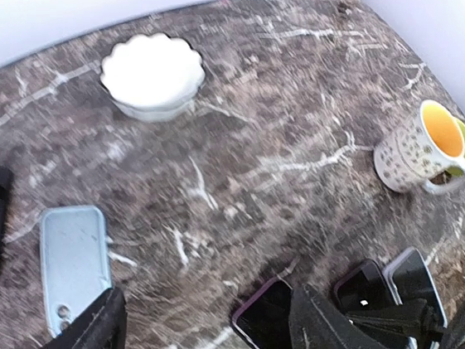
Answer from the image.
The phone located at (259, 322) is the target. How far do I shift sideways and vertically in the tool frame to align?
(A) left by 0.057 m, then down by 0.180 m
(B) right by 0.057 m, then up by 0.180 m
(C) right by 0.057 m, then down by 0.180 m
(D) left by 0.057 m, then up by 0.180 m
(C) right by 0.057 m, then down by 0.180 m
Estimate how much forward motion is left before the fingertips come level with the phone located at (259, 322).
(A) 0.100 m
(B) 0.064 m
(A) 0.100 m
